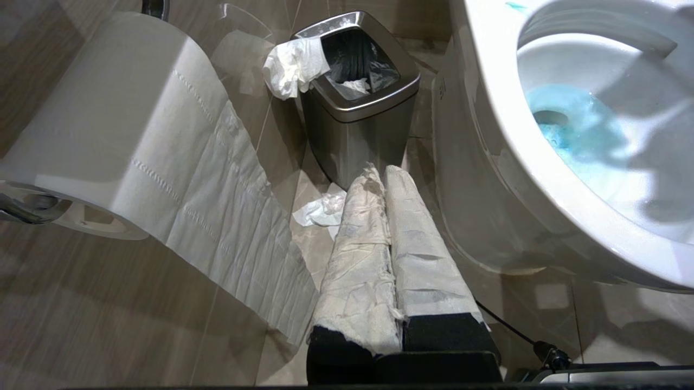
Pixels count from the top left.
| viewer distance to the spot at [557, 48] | 55.0 cm |
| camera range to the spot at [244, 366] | 56.0 cm |
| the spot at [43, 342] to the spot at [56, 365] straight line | 2.2 cm |
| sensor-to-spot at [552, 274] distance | 73.1 cm |
